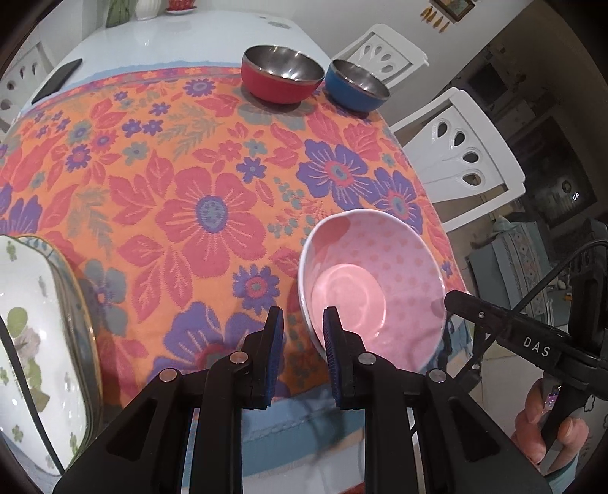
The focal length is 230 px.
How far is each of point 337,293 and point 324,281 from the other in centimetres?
1.7

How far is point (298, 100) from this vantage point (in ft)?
0.901

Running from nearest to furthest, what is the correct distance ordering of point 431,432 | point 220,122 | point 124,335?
1. point 431,432
2. point 124,335
3. point 220,122

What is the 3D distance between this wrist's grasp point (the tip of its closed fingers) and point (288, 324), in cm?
6.5

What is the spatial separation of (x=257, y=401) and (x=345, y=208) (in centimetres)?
22.8

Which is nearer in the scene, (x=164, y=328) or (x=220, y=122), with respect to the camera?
(x=164, y=328)

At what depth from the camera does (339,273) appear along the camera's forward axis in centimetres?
21.9

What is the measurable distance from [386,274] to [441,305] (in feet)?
0.213

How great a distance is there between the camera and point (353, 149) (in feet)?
1.008

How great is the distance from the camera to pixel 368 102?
12.30 inches

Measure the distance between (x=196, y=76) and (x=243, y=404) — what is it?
407 millimetres

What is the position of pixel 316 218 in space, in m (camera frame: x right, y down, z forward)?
(0.016, -0.036, 0.239)

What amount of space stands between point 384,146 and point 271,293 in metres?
0.303

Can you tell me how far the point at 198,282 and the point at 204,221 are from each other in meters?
0.055

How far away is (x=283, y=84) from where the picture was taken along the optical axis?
0.234m

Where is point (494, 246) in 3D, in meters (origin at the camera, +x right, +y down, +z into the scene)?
(1.523, -0.054, 1.377)

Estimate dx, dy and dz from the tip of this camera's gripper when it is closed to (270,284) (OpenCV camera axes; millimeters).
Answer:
(-26, -9, 66)

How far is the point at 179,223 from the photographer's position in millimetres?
184

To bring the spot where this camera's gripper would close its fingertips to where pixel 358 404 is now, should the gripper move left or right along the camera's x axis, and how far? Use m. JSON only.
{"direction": "right", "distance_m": 0.020}

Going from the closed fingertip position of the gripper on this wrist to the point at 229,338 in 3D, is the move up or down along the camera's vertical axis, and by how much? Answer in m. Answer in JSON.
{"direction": "down", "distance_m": 0.031}

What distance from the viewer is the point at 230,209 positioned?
206mm

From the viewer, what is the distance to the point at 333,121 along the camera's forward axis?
319mm

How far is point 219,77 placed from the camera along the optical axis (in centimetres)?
27.2

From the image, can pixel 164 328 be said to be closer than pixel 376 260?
Yes

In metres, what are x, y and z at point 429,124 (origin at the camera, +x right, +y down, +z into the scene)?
(0.375, -0.379, 0.532)

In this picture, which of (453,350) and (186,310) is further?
(453,350)

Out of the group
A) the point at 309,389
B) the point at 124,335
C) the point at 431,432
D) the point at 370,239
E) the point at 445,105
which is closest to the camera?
the point at 431,432
